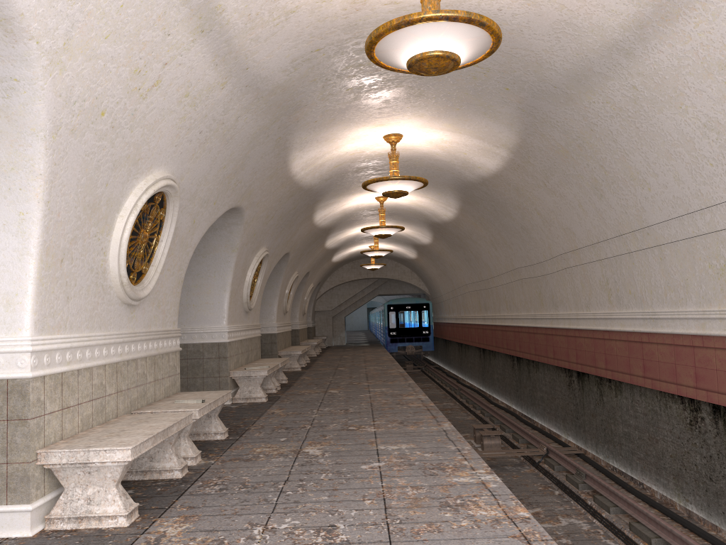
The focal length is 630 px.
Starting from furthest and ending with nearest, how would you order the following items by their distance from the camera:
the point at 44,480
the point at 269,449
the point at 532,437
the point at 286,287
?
the point at 286,287, the point at 532,437, the point at 269,449, the point at 44,480

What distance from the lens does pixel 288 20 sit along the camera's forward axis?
5.22 metres

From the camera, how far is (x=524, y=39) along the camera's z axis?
19.5 ft

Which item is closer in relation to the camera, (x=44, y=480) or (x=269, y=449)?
(x=44, y=480)

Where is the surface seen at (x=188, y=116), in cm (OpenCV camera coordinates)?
(-150, -134, 541)

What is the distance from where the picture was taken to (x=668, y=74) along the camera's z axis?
5.25 meters

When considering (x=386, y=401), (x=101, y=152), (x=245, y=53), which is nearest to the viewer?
(x=101, y=152)

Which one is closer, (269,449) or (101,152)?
(101,152)

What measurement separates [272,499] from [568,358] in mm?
7317

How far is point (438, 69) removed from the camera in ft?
15.1

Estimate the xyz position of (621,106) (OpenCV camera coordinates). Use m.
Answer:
(2.52, -1.61, 6.12)

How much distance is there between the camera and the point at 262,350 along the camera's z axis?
52.3 feet

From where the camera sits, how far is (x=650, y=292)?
7.45 meters

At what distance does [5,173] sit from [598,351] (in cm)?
800

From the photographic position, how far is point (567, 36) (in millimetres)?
5622

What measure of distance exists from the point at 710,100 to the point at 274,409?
6638 millimetres

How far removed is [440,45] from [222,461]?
405cm

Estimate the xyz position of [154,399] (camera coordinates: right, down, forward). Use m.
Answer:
(-2.10, 1.29, 6.35)

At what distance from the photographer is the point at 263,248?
456 inches

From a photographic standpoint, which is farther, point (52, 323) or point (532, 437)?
point (532, 437)

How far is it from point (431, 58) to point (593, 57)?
81.0 inches

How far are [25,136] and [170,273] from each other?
3.21m

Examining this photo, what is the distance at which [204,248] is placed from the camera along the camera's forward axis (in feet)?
31.8
